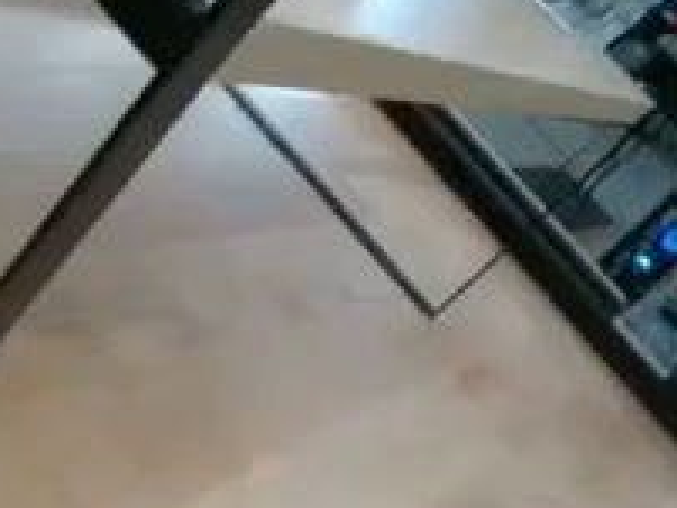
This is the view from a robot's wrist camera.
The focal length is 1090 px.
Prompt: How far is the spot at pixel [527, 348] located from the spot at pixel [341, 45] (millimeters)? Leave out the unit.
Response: 443

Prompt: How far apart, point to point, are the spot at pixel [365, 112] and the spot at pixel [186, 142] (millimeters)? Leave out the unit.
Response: 252

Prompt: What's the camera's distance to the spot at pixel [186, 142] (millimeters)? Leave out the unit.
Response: 499

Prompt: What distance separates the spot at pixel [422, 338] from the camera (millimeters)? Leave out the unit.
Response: 525

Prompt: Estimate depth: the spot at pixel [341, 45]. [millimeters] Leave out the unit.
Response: 201

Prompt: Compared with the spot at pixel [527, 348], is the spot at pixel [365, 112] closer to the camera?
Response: no

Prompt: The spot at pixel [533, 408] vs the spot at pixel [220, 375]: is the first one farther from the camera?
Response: yes

